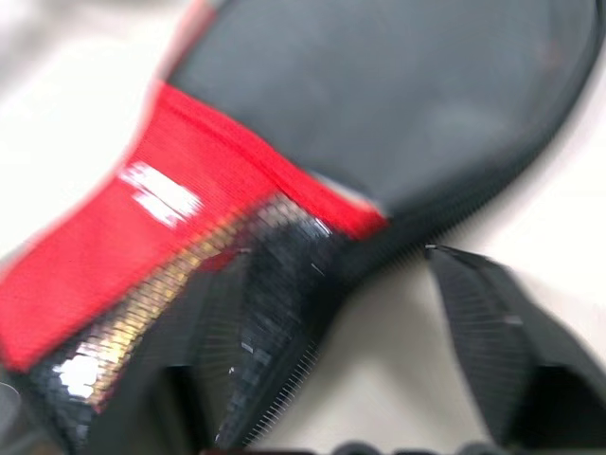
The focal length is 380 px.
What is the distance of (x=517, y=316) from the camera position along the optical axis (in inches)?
2.69

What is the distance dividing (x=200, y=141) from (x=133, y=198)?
34 millimetres

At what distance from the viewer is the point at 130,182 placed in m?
0.150

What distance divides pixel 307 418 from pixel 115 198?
109 mm

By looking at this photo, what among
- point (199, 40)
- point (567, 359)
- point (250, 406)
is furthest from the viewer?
point (199, 40)

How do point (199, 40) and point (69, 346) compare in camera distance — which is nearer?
point (69, 346)

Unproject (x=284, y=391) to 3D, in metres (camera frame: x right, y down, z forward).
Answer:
(-0.004, 0.049, 0.110)

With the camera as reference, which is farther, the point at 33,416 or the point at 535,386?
the point at 33,416

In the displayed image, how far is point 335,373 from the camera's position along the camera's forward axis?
0.391ft

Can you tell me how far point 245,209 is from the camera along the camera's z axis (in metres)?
0.129

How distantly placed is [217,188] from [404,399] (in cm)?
9.4

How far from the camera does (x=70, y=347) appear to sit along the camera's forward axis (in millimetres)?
127

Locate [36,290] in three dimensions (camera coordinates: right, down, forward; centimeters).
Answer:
(-10.1, 2.4, 14.2)

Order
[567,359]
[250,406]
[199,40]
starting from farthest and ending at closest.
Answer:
[199,40]
[250,406]
[567,359]

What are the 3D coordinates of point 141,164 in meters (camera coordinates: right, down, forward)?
(-0.065, -0.026, 0.155)

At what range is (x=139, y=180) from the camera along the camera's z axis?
149mm

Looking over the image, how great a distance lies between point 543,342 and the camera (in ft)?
0.210

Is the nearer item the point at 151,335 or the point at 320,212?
the point at 151,335

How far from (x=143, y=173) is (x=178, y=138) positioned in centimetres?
2.0

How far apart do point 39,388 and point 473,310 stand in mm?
138

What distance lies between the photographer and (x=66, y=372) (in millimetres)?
124

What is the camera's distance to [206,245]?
0.129 m

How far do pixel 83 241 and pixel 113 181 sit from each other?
0.090ft
